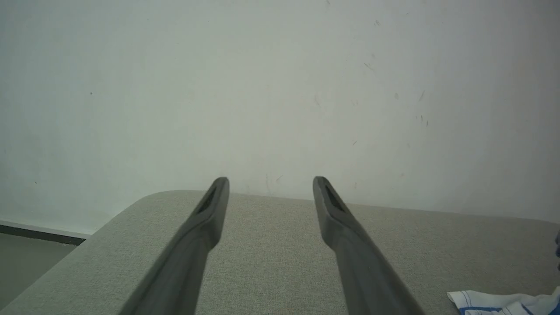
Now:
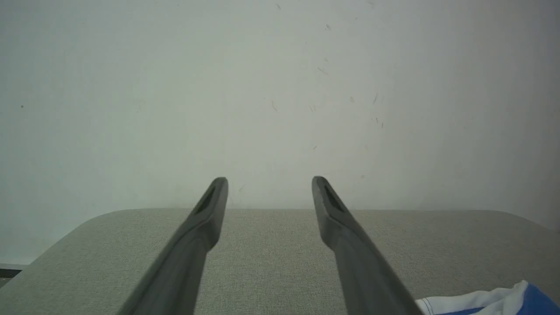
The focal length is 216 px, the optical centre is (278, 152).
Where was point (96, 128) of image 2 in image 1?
[154, 115]
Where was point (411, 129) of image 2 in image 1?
[458, 129]
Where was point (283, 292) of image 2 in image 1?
[326, 272]
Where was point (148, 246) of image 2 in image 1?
hidden
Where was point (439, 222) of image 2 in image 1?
[483, 226]
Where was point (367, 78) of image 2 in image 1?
[414, 75]
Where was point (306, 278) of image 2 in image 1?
hidden
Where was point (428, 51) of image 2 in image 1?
[482, 49]
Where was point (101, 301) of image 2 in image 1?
hidden
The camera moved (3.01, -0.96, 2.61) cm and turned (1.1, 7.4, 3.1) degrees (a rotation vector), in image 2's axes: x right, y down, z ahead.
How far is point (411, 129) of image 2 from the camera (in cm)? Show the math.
In image 1: (458, 129)
Lens distortion: small
Without the rotation = (458, 129) rotated by (-1.1, -7.4, -3.1) degrees = (414, 127)
Shift in x = 414 - 411 = 3 px, too small to triangulate
Depth by eye ~ 59.3 cm
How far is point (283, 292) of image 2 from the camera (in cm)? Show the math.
In image 1: (326, 272)
Lens distortion: small
Without the rotation = (326, 272) rotated by (-1.1, -7.4, -3.1) degrees = (304, 273)
Shift in x = 304 - 283 = 21 px
Pixels from centre = 304 - 278 = 26 px
Depth = (focal length * move right - pixels from centre * move ahead) / shift = (216 * 3.01 - 26 * 2.61) / 21 = (650.16 - 67.86) / 21 = 582.3 / 21 = 27.7 cm
